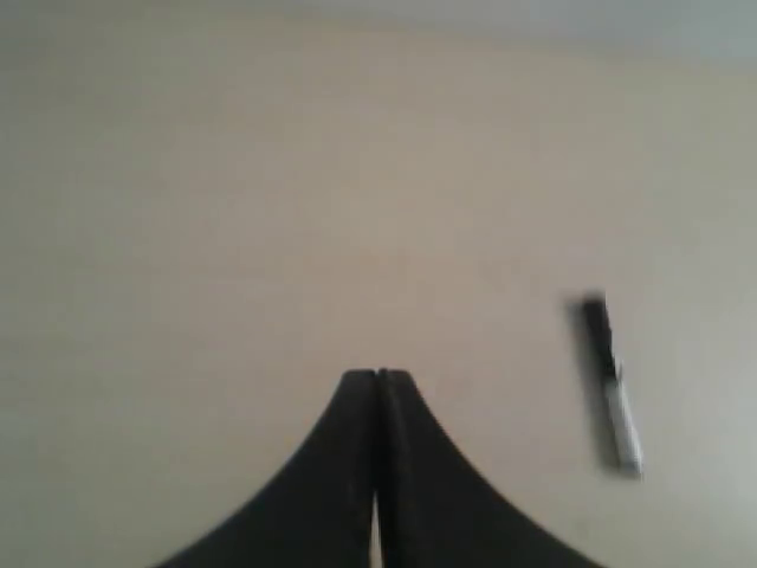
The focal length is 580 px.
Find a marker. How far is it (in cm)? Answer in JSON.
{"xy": [593, 307], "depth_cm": 45.5}
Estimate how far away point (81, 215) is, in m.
0.417
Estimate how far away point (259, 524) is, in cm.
6.6
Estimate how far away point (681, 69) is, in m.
0.568
